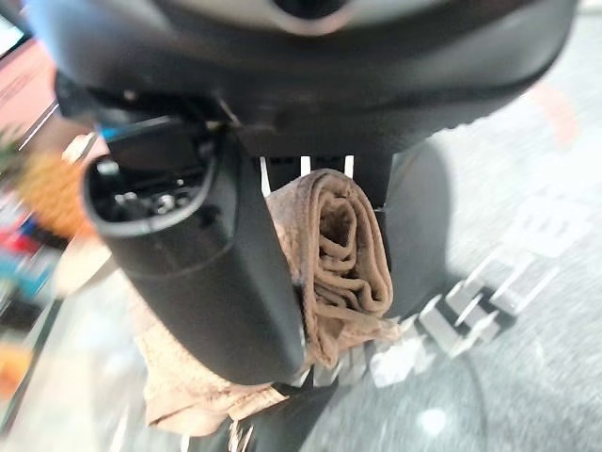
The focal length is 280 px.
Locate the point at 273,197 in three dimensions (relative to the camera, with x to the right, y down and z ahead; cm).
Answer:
(-0.9, -1.3, 10.1)

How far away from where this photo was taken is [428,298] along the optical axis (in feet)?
0.455

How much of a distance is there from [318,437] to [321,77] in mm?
156

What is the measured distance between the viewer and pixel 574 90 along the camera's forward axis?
0.144 metres

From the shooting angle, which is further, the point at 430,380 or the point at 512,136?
the point at 512,136

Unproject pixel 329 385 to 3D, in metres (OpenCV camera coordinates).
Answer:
(0.016, 0.079, 0.147)

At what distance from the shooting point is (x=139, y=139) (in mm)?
49

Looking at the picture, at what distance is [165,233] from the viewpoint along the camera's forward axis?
47 millimetres

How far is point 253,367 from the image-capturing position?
0.253 feet

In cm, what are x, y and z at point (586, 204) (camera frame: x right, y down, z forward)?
(12.2, -1.3, 11.8)

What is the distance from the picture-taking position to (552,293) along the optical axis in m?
0.111

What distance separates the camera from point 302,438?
0.465 feet

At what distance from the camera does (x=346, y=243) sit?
103 millimetres

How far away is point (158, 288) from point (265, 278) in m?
0.022

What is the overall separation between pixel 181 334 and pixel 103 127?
0.046m

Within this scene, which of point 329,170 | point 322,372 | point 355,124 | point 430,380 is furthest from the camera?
point 322,372

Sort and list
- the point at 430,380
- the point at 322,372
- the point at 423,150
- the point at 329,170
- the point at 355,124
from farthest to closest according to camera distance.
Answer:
the point at 423,150
the point at 322,372
the point at 430,380
the point at 329,170
the point at 355,124

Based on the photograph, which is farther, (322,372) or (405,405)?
(322,372)

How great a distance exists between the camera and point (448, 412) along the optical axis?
0.114 meters

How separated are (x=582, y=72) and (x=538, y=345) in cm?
14.7

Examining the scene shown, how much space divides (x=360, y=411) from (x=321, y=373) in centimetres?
2.7

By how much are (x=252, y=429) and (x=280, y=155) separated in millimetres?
155

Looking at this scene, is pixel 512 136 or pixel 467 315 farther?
pixel 512 136
